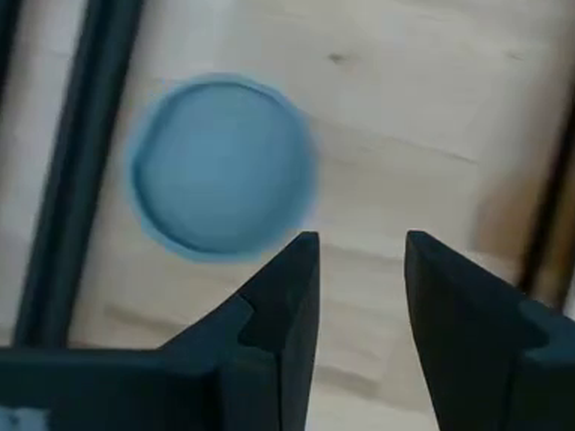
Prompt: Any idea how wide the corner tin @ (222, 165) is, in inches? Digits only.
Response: 2.6

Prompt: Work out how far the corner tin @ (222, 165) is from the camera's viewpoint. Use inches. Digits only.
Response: 6.8

